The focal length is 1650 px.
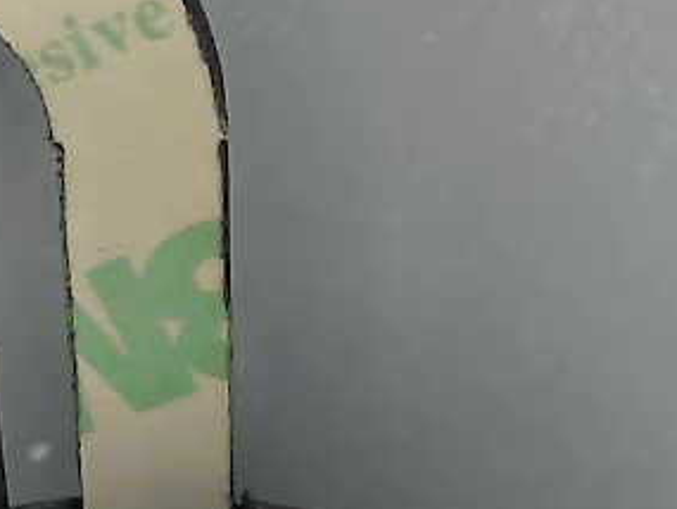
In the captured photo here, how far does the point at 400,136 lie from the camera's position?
162mm

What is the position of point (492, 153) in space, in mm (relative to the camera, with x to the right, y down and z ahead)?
(15, -10, 164)

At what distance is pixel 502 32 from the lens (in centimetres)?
15.8

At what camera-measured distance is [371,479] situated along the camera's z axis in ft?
0.59

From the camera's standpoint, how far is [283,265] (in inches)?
6.57

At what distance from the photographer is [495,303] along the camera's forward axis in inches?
6.75

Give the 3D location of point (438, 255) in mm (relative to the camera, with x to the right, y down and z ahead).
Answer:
(10, 0, 168)

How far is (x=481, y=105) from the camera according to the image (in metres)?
0.16

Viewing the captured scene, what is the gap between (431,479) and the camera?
0.18 metres

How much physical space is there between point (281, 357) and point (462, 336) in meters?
0.02

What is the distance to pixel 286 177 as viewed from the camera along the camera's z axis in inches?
6.39

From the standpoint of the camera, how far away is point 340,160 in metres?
0.16

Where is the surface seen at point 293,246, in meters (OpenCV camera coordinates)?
(-0.005, -0.001, 0.166)
